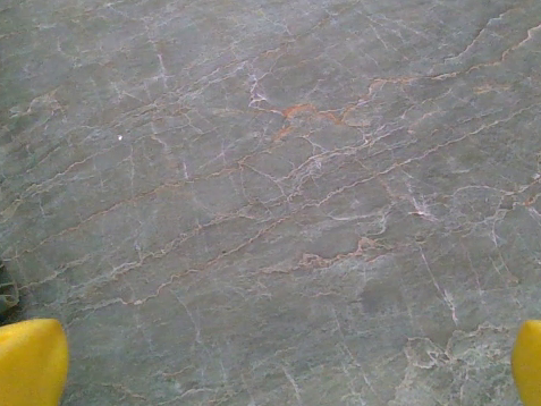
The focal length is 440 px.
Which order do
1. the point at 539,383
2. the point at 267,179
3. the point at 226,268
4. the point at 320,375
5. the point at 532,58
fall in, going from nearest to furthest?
the point at 539,383
the point at 320,375
the point at 226,268
the point at 267,179
the point at 532,58

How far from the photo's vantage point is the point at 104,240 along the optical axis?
19.0 cm

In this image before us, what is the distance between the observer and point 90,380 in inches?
6.21

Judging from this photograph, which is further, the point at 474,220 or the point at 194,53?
the point at 194,53

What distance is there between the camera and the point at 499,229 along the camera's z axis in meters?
0.174

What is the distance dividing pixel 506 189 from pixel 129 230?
16.1cm

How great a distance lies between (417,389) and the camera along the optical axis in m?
0.145

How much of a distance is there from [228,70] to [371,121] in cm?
8.7

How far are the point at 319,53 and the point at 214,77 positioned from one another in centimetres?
6.1

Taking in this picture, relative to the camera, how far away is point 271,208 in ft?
0.626

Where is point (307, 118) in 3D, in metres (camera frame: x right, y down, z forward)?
(0.019, -0.042, 0.219)

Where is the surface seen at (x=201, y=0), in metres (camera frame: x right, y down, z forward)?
(-0.047, -0.137, 0.293)

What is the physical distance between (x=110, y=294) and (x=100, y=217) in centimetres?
3.9

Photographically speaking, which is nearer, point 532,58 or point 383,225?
point 383,225

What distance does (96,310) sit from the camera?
0.566ft

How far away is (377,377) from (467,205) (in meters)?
0.080

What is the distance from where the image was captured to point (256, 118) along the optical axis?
0.223 meters

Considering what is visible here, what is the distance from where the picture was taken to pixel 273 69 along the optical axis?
24.3cm

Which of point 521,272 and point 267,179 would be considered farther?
point 267,179

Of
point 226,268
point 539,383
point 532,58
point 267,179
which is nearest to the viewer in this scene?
point 539,383

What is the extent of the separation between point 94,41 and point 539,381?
0.285m

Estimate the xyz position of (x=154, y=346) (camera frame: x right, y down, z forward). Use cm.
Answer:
(-4.1, 5.1, 16.2)

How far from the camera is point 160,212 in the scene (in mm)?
195
